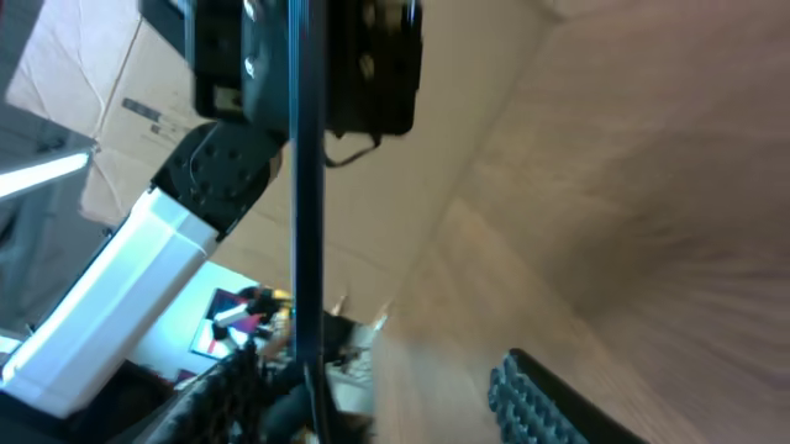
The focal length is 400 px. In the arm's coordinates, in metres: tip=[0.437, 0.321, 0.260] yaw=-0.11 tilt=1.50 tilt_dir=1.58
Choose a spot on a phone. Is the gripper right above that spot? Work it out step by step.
Phone: at (305, 185)
Where the gripper would land: below the image
Error right in the image ≈ 0.021 m
Error up in the image ≈ 0.023 m
Image right, in the arm's axes = (cos(yaw), sin(yaw)) = (cos(-0.11), sin(-0.11)) = (0.994, -0.110)
Image up, in the arm's axes = (-sin(yaw), cos(yaw)) = (0.110, 0.994)
Move = error right × image right + error up × image up = 0.021 × (0.994, -0.110) + 0.023 × (0.110, 0.994) = (0.023, 0.021) m
New position = tip + move = (0.437, 0.321) + (0.023, 0.021) = (0.460, 0.342) m
Distance to move = √(0.023² + 0.021²) = 0.031 m
Lined up (within 0.02 m)? 0.031 ≥ 0.02, so no
